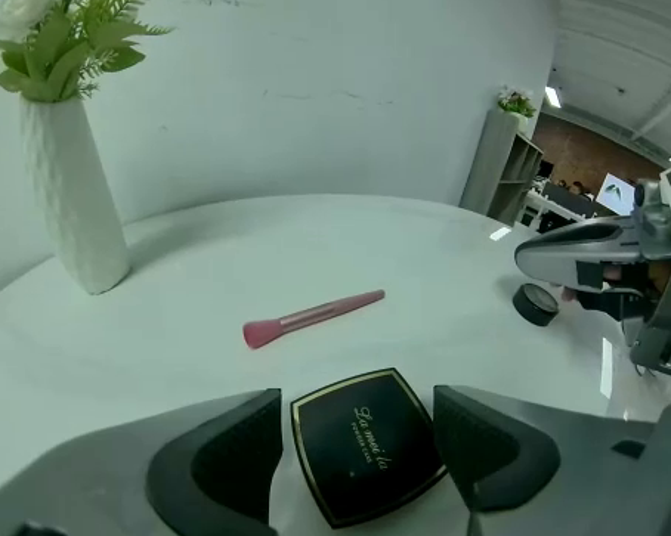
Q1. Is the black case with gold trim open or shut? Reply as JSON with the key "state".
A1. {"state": "shut"}

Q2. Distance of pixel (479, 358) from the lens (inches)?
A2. About 5.6 inches

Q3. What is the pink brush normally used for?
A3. It is normally used for applying makeup such as powder or blush.

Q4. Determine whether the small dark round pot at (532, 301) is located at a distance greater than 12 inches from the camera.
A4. No

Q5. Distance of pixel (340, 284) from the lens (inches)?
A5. About 8.0 inches

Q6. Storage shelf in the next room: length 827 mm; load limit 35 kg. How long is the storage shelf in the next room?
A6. 827 mm

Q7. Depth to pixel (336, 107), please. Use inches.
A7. About 15.2 inches

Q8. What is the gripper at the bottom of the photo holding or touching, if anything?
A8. The black case with gold trim is between its jaws, though it isn't clear whether they are touching it.

